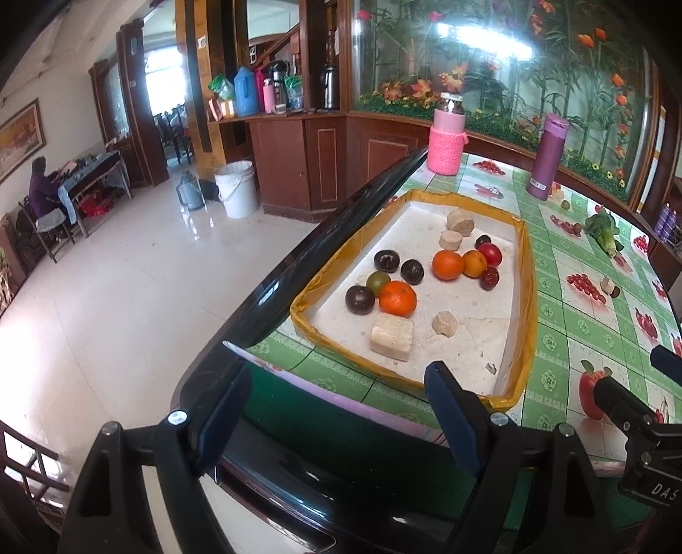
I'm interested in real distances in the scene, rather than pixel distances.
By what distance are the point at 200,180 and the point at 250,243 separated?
1095 millimetres

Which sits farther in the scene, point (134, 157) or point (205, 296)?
point (134, 157)

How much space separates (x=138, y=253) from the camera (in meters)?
1.62

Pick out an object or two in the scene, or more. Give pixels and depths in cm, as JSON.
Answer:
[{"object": "white bucket", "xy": [237, 190], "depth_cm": 165.9}, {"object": "green fruit", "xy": [377, 281], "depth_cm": 24.7}]

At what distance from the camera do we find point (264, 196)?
1725mm

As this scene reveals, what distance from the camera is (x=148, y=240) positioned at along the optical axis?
172.8 cm

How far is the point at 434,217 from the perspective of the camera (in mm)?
368

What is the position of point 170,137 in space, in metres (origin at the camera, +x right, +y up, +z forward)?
(-2.647, 2.469, 2.979)

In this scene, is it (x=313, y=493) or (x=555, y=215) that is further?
(x=555, y=215)

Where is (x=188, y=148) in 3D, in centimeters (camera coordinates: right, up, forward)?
(-234.8, 229.2, 317.1)

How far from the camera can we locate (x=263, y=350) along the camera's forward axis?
0.680ft

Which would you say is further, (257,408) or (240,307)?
(240,307)

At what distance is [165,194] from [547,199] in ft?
10.65

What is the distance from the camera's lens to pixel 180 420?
65 millimetres

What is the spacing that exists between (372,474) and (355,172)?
1.59m

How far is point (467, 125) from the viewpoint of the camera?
1.03 metres

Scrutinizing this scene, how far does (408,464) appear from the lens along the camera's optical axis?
0.477ft

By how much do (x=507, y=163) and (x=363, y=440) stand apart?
4.657ft
